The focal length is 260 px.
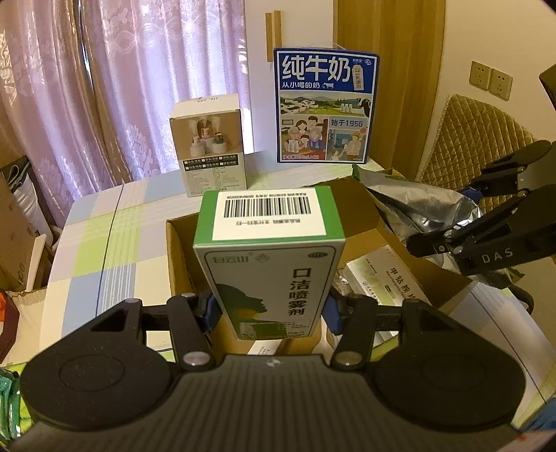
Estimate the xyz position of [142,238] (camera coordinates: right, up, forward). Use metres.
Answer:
(-0.247, -0.032, 0.443)

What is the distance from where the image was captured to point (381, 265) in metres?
0.309

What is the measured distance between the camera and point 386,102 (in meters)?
0.724

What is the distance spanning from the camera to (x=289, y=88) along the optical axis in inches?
19.62

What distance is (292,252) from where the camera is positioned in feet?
0.287

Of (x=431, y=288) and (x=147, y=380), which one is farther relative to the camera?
(x=431, y=288)

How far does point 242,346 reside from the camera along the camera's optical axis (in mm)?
300

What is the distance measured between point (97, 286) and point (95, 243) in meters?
0.116

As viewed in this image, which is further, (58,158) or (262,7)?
(58,158)

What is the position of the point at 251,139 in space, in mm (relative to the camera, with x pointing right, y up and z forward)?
(-128, 476, 1462)

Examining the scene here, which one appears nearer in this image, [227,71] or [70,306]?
[70,306]

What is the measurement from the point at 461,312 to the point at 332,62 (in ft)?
1.708

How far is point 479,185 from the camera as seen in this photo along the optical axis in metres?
0.172

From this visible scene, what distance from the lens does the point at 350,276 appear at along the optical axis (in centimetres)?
31.3

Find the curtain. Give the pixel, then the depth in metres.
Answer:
(146, 87), 1.113 metres

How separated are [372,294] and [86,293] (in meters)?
0.442

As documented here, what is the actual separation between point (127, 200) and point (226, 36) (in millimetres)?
1049

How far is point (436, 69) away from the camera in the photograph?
0.699 metres
